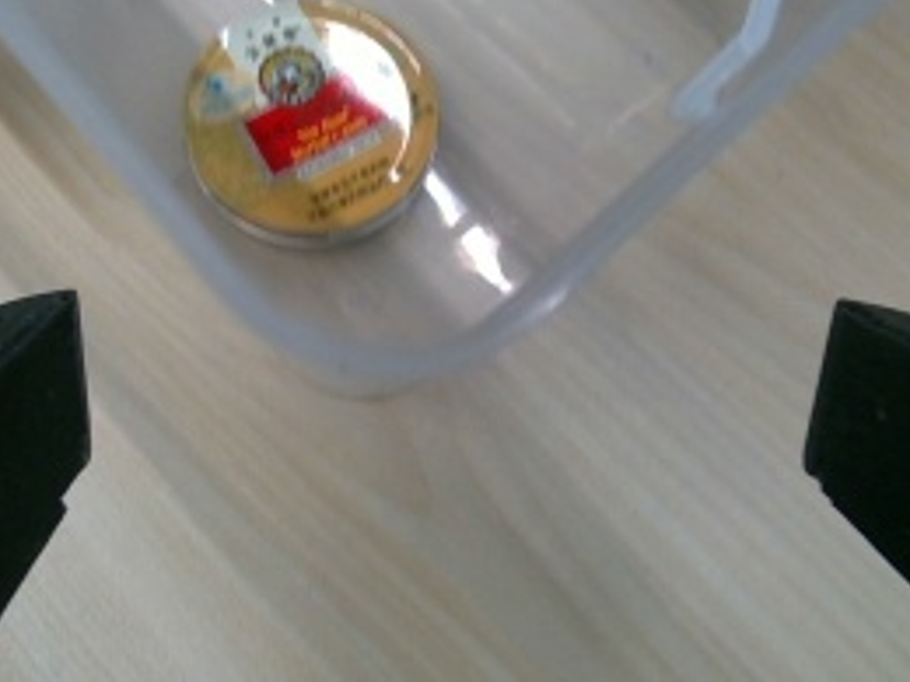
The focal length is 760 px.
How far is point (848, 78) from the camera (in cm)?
24.8
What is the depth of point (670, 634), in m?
0.201
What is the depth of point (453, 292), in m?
0.221
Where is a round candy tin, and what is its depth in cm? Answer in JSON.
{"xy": [313, 96], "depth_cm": 21.5}
